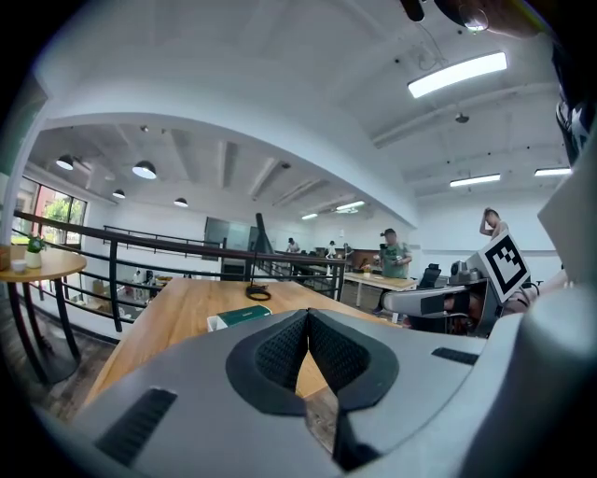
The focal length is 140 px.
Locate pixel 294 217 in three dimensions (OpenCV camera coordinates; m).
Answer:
(-0.401, -1.052, 6.833)

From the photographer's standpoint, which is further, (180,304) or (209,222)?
(209,222)

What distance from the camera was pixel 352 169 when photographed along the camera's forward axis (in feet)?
6.900

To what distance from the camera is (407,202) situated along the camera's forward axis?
3408 mm

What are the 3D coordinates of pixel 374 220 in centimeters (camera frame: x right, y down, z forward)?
(284.8, -70.6, 523.4)

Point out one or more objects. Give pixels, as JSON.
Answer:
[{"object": "holder", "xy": [241, 318]}]

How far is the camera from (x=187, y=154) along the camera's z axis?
3319 millimetres

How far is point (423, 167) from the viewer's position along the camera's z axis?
2.862m

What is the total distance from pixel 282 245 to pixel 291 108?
5542 millimetres

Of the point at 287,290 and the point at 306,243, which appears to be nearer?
the point at 287,290

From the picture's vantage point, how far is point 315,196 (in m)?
5.673

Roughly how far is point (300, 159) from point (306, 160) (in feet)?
0.228

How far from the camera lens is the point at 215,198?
18.171 ft

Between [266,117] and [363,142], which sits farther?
[363,142]

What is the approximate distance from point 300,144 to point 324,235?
5.438 meters

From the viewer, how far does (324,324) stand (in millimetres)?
87

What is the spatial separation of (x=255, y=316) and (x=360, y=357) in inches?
17.17

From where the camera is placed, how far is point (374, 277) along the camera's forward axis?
2.137m
